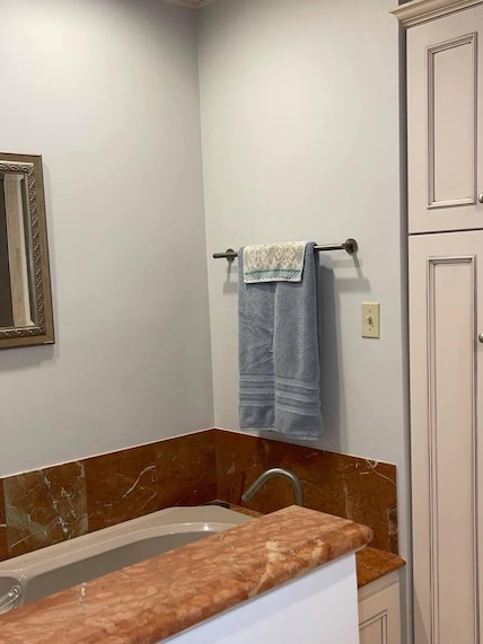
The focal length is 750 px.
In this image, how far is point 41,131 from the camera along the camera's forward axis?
7.96ft

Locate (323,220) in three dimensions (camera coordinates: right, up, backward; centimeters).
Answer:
(27, 33, -247)

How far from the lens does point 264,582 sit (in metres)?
1.11

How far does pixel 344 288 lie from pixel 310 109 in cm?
60

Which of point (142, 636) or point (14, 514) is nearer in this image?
point (142, 636)

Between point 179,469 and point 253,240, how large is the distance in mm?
912

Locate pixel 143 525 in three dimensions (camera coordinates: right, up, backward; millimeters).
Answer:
(-349, -726, -2638)

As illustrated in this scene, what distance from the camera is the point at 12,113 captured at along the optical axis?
7.75 feet

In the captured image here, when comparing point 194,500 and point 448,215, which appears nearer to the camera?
point 448,215

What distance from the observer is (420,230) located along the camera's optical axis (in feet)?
7.19

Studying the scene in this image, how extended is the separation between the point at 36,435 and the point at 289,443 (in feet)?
2.86

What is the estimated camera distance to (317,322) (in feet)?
8.07

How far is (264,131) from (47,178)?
0.76 m

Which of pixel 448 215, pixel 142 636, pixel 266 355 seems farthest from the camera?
pixel 266 355

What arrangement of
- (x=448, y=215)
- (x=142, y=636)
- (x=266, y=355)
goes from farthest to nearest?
(x=266, y=355), (x=448, y=215), (x=142, y=636)

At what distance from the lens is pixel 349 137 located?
2371 millimetres

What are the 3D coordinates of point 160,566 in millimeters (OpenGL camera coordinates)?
(-126, -384, -1153)

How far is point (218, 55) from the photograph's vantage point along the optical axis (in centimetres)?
279

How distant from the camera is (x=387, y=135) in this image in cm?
226

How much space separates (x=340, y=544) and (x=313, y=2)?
184cm

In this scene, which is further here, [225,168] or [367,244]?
[225,168]

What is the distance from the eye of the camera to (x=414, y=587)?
231 centimetres

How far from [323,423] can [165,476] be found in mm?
670
